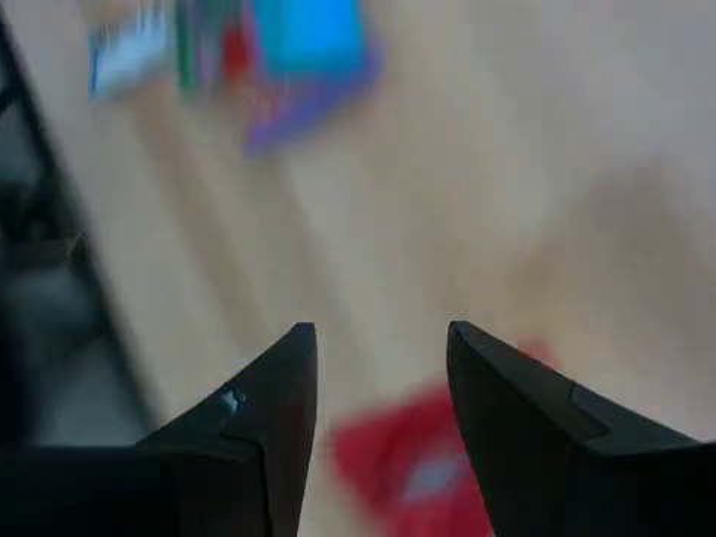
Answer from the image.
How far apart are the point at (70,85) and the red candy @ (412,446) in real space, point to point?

about 28 cm

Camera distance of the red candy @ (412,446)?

about 20 cm

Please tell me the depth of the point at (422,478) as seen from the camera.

about 20 cm

